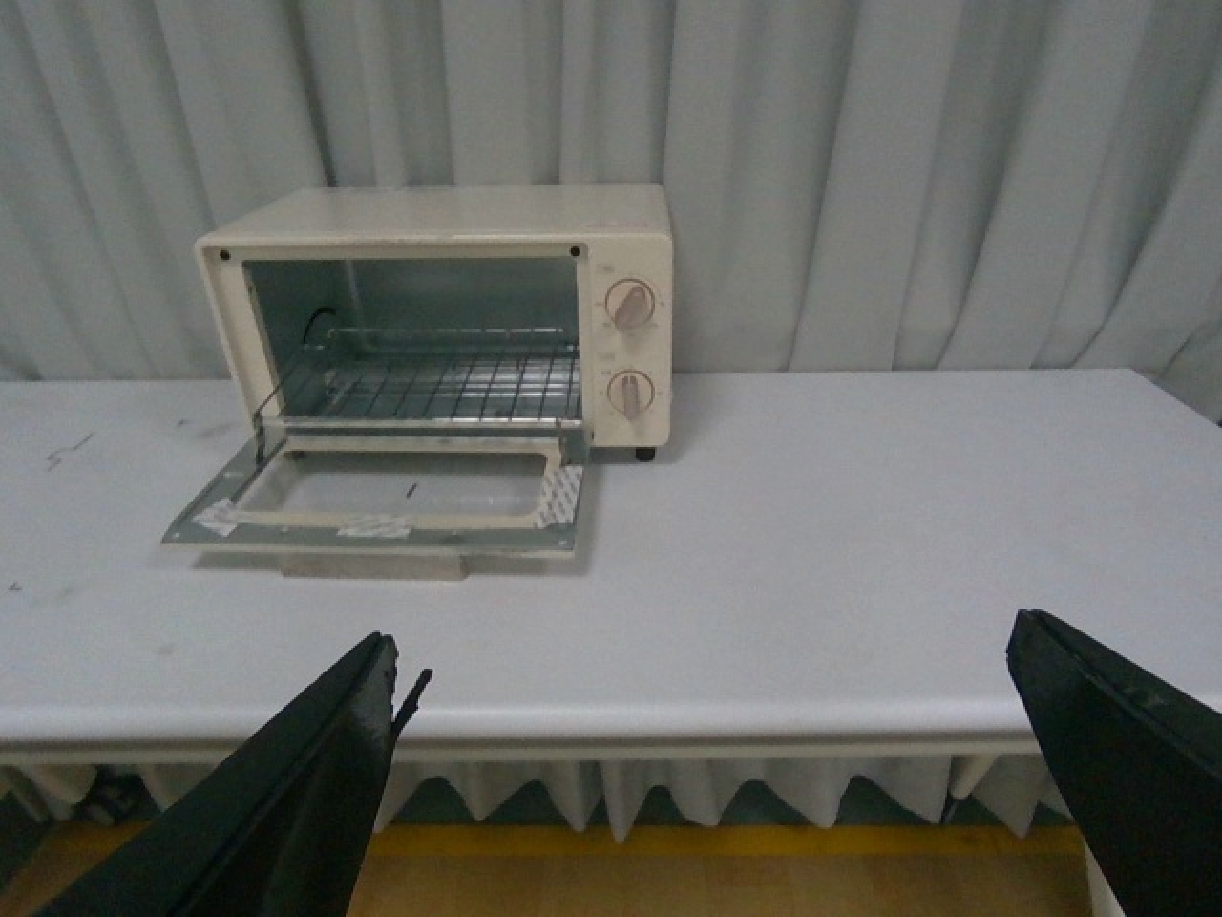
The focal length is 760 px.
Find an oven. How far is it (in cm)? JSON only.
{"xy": [440, 348], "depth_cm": 76.5}
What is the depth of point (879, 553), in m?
0.557
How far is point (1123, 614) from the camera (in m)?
0.494
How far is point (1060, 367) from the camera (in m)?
0.811
